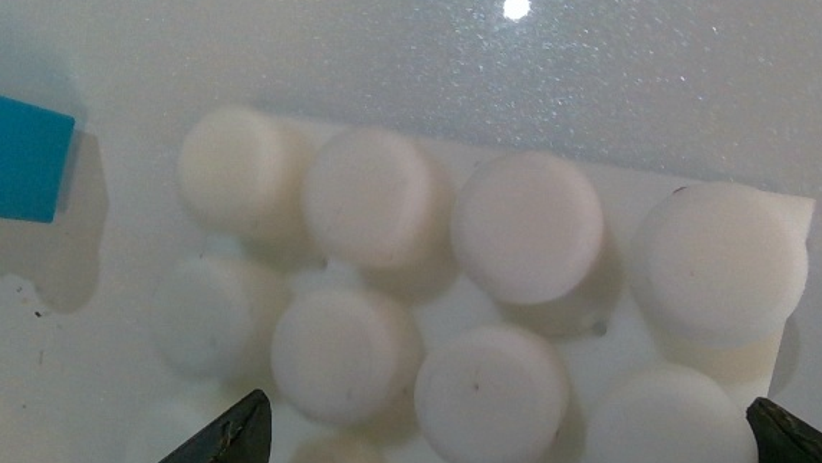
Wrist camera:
The blue brick — how far ahead of the fingertips along the approach axis? 7.9 cm
Which horizontal and vertical shift centers the end effector on the blue brick? Left: 12.4 cm, then up: 2.9 cm
